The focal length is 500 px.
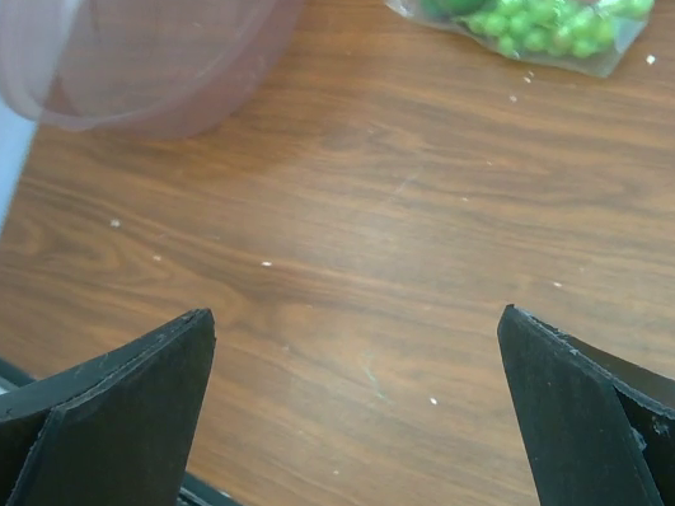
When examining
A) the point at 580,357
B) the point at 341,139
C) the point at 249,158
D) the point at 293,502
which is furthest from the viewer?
the point at 249,158

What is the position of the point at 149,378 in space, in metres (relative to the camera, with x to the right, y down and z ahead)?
(-0.039, 0.026, 0.106)

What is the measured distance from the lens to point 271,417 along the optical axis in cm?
48.2

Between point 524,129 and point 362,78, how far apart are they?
0.17m

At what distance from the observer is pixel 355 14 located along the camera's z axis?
522 mm

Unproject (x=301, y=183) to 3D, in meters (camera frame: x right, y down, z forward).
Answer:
(-0.036, -0.071, 0.514)

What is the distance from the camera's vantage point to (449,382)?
0.41 metres

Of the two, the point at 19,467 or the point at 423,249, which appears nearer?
the point at 19,467

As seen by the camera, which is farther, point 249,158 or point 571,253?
point 249,158

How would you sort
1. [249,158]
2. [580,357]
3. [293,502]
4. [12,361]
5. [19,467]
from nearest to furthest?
[19,467] → [580,357] → [293,502] → [249,158] → [12,361]

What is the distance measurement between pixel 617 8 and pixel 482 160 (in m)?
0.15

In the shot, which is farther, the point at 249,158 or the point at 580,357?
the point at 249,158

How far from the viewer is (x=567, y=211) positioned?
0.40 metres

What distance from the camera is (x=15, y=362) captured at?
66.4 cm

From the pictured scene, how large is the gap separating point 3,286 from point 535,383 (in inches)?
30.59

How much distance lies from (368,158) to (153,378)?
0.40 metres

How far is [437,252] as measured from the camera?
0.44m

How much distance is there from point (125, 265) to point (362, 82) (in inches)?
13.78

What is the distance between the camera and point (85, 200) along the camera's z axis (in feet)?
2.16

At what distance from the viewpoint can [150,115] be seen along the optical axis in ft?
1.57

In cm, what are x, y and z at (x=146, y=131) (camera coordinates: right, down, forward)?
(-20.0, -12.8, 53.5)

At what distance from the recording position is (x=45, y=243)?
2.227 feet
